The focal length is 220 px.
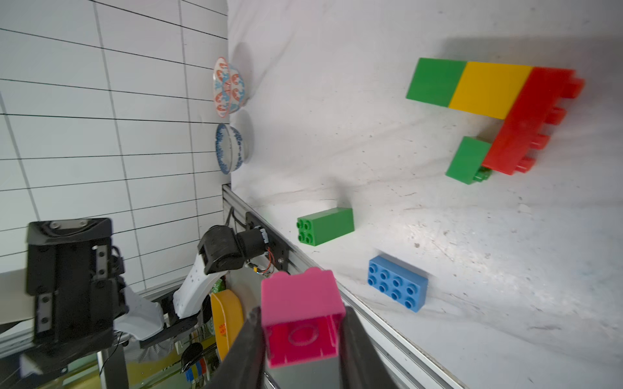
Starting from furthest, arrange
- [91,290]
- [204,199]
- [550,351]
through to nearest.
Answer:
1. [204,199]
2. [91,290]
3. [550,351]

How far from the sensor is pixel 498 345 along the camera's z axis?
0.197 metres

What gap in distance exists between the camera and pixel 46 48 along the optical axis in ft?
1.454

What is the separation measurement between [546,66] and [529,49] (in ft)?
0.055

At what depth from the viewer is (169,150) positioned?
634mm

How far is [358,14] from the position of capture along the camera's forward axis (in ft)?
0.865

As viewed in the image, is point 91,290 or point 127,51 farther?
point 127,51

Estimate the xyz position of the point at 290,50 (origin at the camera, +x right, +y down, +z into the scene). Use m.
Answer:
(-0.020, -0.229, 0.370)

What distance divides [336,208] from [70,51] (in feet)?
2.098

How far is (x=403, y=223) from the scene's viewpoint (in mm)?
254

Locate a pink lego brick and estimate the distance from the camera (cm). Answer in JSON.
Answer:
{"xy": [298, 303], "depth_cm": 8.5}

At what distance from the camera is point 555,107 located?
0.135 m

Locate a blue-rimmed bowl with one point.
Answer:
(229,148)

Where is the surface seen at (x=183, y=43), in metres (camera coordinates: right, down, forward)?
(-0.311, -0.369, 0.568)

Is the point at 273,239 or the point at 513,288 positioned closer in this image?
the point at 513,288

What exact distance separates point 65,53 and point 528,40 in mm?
754

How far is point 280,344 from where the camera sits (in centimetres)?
8.7

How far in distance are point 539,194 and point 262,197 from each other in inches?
18.00

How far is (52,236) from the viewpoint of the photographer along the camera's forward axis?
222 millimetres
